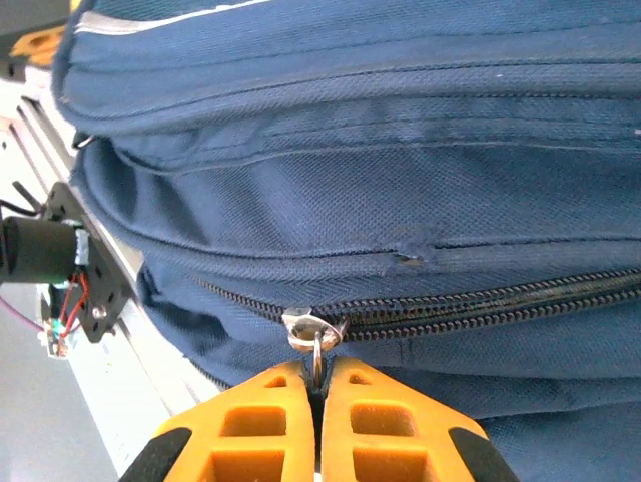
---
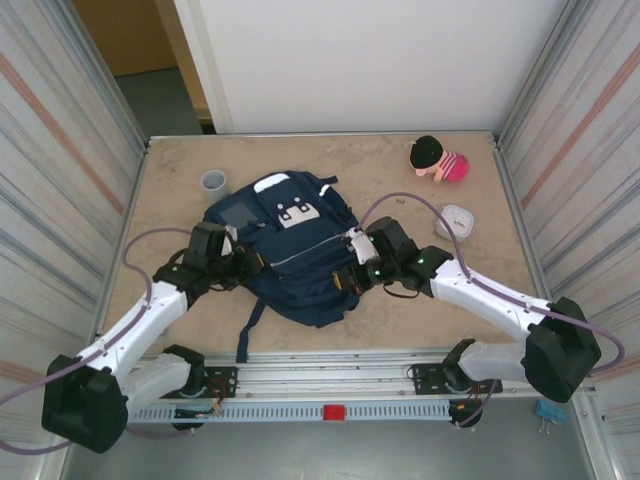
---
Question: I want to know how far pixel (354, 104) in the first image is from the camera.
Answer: 3.5 inches

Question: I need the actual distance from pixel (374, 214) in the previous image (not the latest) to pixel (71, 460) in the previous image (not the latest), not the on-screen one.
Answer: 17.5 inches

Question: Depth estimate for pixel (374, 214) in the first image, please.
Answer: 3.5 inches

